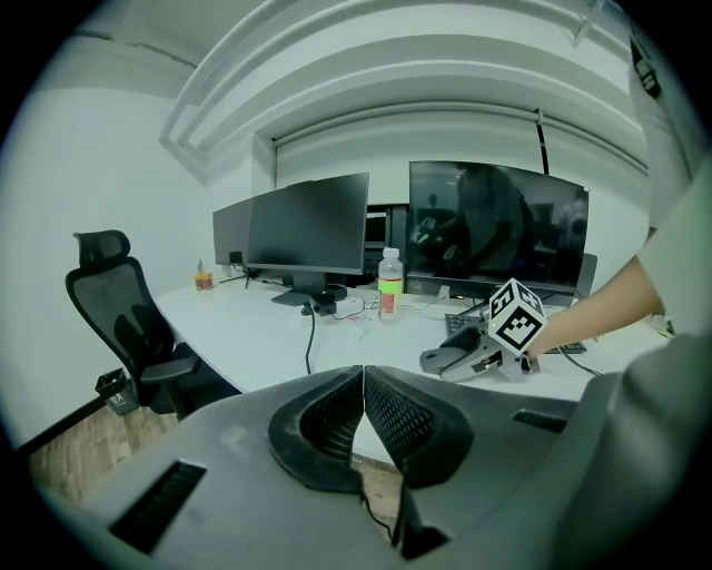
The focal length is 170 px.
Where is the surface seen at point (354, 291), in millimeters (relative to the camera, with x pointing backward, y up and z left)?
(-736, -27, 18)

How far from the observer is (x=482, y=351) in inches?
8.75

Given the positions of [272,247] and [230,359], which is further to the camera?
[272,247]

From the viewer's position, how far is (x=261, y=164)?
3.056ft

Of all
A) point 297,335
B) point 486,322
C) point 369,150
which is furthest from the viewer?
point 369,150

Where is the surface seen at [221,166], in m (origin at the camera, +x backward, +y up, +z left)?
(-0.977, 0.976, 1.120)

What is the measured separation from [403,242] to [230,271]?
3.969 ft

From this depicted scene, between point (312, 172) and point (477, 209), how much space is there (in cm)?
100.1

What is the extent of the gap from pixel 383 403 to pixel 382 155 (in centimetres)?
105.8

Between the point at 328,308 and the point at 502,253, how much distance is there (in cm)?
52.0

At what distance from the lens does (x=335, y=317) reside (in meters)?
0.488

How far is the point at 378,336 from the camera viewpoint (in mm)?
405

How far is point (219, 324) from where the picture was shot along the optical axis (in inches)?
17.25

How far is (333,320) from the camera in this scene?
481mm

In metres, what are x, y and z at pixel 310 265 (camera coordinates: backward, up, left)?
(-0.541, 0.065, 0.157)

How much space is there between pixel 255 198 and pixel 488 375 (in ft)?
3.205

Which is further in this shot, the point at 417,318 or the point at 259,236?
the point at 259,236

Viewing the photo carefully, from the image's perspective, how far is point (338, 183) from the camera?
49.1cm

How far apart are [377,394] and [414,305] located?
52.4cm

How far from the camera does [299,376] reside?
0.278 m

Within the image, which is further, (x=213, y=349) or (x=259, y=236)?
(x=259, y=236)

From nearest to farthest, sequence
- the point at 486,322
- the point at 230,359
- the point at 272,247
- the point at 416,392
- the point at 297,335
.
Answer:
the point at 416,392, the point at 486,322, the point at 230,359, the point at 297,335, the point at 272,247

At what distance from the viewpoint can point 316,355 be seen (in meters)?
0.337
